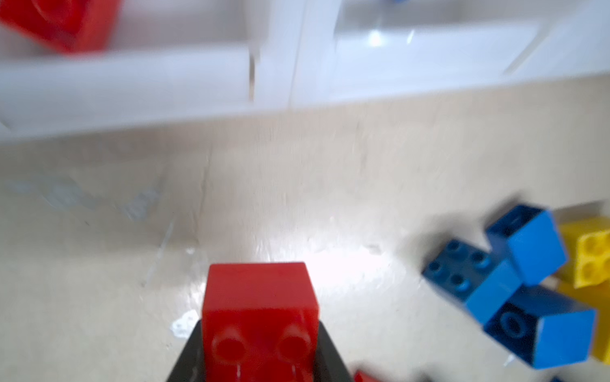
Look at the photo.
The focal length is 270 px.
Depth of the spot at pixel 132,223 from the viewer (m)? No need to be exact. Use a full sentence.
The distance from the camera to the spot at pixel 132,223 is 0.13 m.

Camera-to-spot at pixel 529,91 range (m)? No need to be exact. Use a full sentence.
Relative to the camera, the spot at pixel 529,91 sits at a depth of 0.18 m.

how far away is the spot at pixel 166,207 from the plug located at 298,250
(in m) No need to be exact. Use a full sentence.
I don't see the plug anywhere in the frame.

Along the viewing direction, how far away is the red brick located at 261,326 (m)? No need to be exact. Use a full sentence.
The red brick located at 261,326 sits 0.07 m from the camera.

